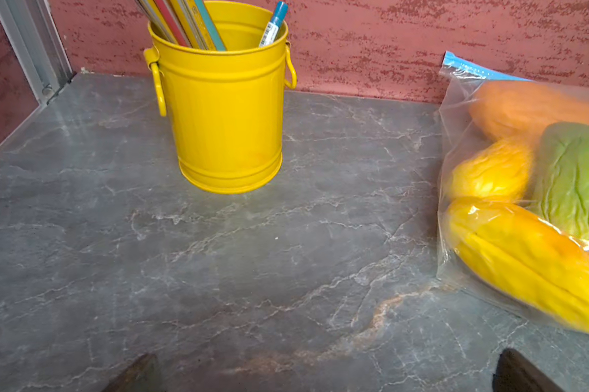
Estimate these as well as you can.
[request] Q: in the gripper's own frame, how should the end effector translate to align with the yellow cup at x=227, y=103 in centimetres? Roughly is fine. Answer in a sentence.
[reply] Move 7 centimeters left and 3 centimeters up.
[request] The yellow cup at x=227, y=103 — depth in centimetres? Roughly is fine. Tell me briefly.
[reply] About 23 centimeters.
